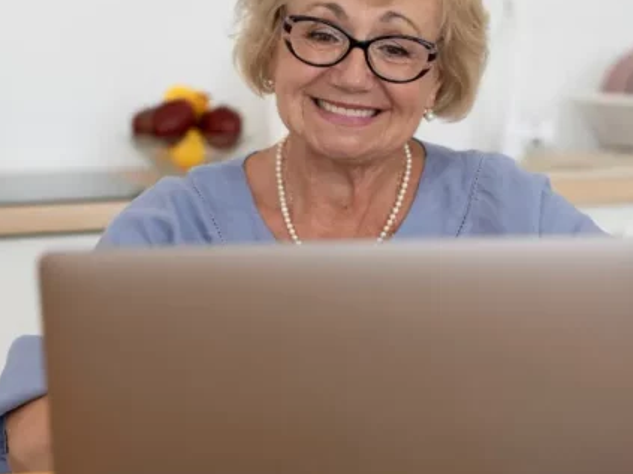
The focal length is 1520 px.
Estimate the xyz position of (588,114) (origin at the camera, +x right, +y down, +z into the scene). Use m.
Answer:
(0.52, -0.24, 2.94)

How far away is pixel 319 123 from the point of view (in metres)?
1.55

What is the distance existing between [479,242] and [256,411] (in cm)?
14

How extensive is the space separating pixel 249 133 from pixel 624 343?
6.60 feet

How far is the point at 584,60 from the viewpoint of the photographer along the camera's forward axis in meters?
2.99

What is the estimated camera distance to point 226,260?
0.71m

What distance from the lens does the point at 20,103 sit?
2661mm

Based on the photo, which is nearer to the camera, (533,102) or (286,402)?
(286,402)

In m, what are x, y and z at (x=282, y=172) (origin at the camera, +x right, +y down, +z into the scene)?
(-0.04, -0.07, 1.62)

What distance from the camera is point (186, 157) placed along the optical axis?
2.44 m

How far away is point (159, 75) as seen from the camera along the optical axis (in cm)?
272

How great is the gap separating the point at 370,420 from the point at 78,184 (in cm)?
175

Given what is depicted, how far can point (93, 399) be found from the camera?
74 centimetres

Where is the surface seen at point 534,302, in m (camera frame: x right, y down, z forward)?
(0.11, 0.03, 0.74)

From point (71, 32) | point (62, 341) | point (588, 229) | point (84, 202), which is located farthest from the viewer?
point (71, 32)

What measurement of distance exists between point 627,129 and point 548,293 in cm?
216

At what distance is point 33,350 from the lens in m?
1.31

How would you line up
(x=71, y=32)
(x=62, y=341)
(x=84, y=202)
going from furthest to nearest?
1. (x=71, y=32)
2. (x=84, y=202)
3. (x=62, y=341)

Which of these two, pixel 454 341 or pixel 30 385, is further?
pixel 30 385

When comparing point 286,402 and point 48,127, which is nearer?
point 286,402

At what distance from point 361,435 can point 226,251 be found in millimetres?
119

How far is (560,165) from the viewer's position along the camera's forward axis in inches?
106

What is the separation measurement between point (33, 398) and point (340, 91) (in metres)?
0.46
